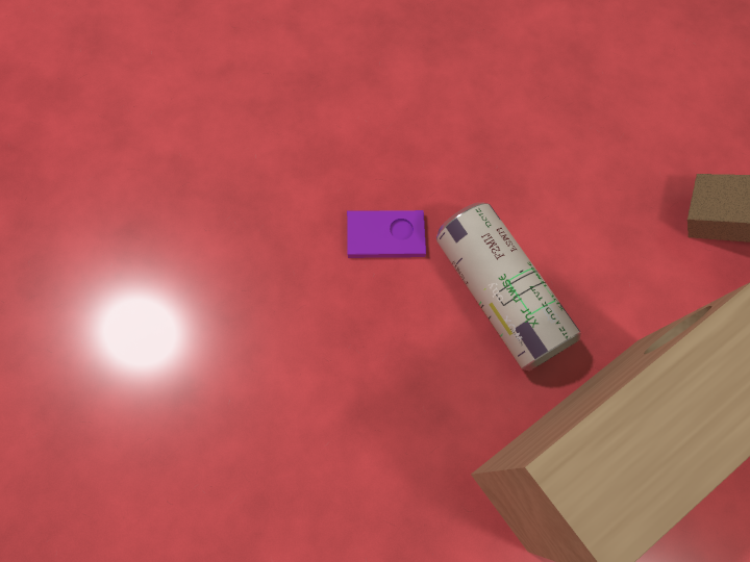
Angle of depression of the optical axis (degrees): 70
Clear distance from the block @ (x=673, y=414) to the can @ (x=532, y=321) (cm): 3.0
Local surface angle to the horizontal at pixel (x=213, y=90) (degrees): 0
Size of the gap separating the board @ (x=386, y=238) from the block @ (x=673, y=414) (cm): 16.2
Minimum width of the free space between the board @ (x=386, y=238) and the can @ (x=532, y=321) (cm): 1.1
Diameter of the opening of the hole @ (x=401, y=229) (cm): 2.0
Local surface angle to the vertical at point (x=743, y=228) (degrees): 0
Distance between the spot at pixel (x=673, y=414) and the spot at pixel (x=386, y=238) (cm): 26.1
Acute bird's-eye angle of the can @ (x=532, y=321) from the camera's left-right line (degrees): 60
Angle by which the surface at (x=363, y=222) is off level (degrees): 0
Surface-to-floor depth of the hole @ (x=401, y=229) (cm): 0.4
